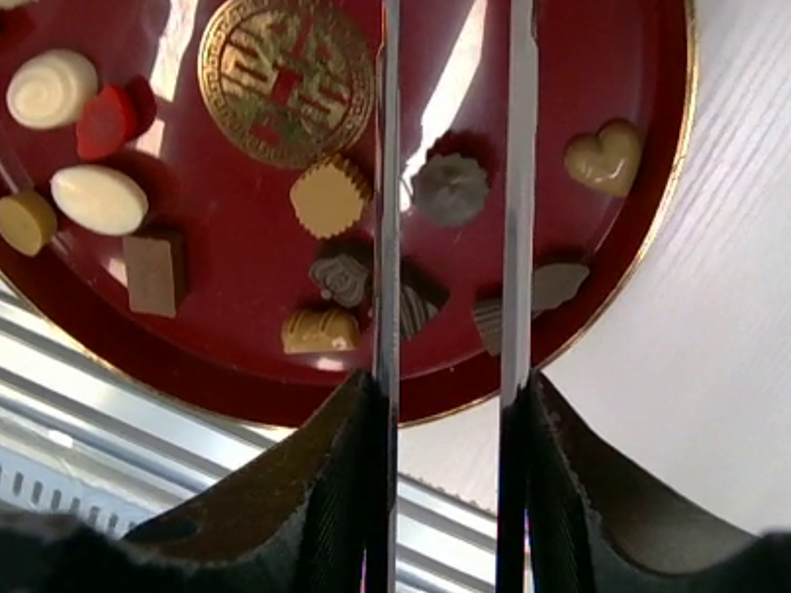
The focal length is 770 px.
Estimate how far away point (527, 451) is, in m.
0.12
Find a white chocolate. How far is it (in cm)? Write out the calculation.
Location: (100, 200)
Endpoints: (55, 176), (141, 219)
Span in pixels = sqrt((141 - 55)^2 + (219 - 176)^2) = 96 px
Real span: about 3.8 cm
Depth = focal length * real span / span in pixels = 770 * 3.8 / 96 = 30.5 cm
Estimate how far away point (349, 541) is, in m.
0.09
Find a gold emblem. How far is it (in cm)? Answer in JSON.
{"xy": [284, 55], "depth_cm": 29.1}
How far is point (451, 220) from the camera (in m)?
0.29
